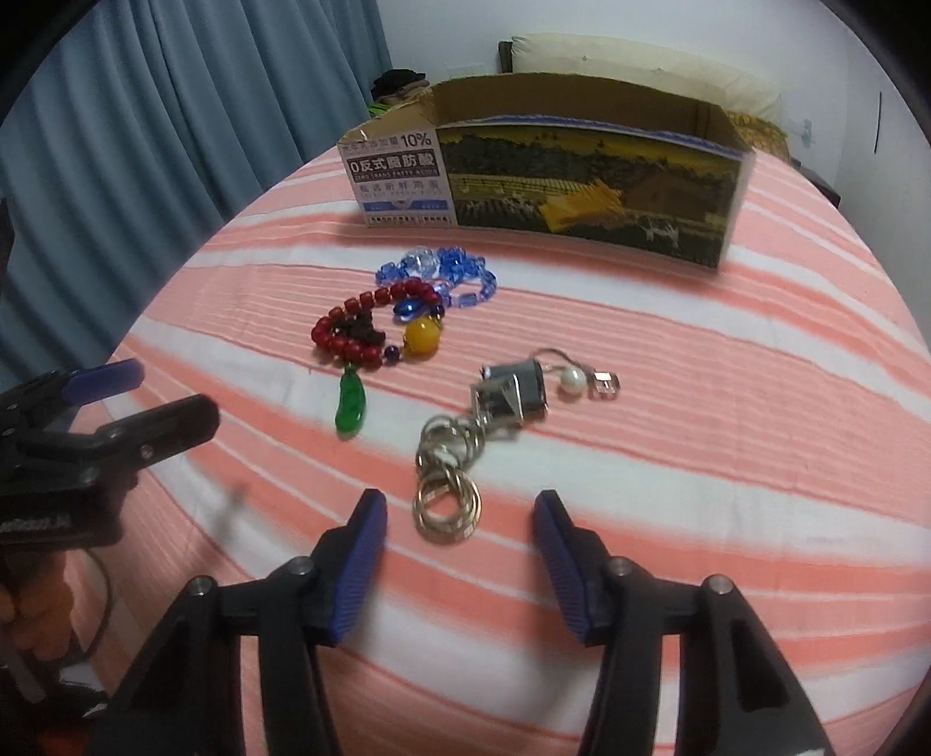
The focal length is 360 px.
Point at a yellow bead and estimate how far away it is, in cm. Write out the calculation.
Location: (422, 334)
Edge pixels: (422, 316), (422, 354)
Size in pixels = 354 - 316 = 38 px
Real size ≈ 1.9 cm
Depth = focal length * real size / size in pixels = 360 * 1.9 / 38 = 18.0 cm
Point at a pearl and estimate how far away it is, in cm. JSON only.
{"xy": [574, 381], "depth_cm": 14.8}
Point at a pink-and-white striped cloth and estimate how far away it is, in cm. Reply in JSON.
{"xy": [761, 450], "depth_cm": 11.4}
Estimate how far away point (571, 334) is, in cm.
16.6
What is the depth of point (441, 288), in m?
0.196
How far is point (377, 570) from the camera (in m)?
0.120
